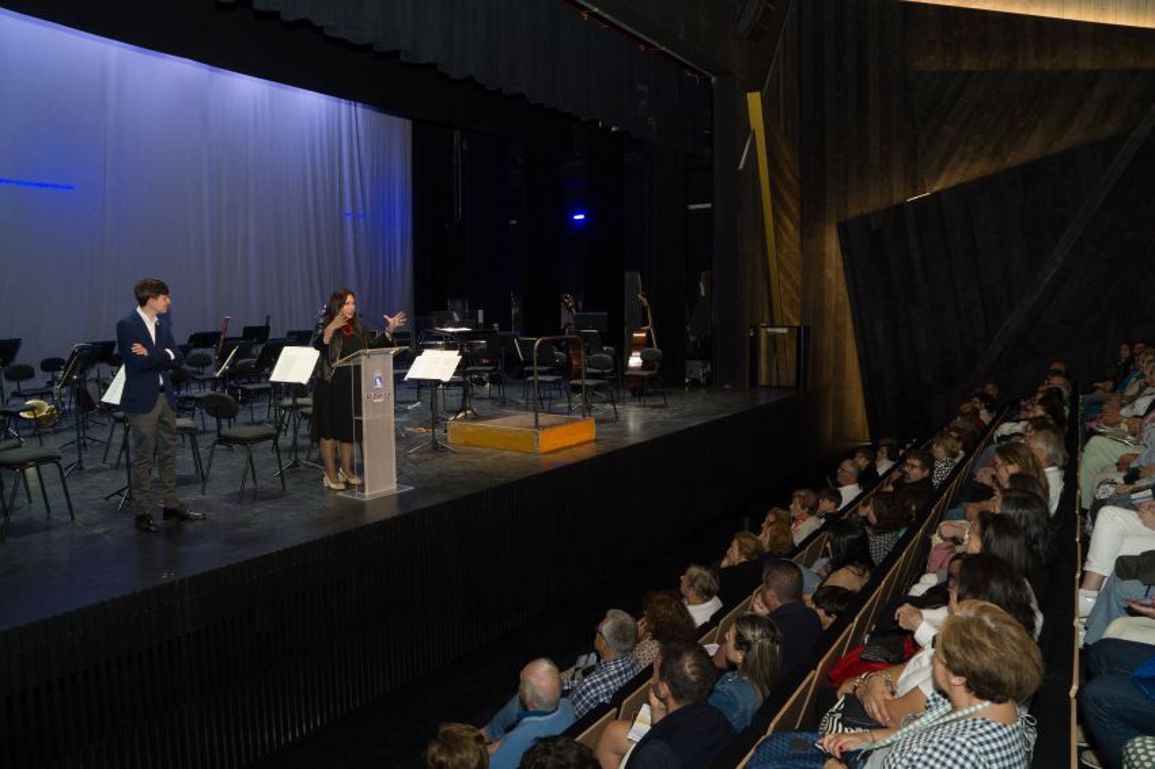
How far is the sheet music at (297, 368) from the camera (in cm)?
583.6
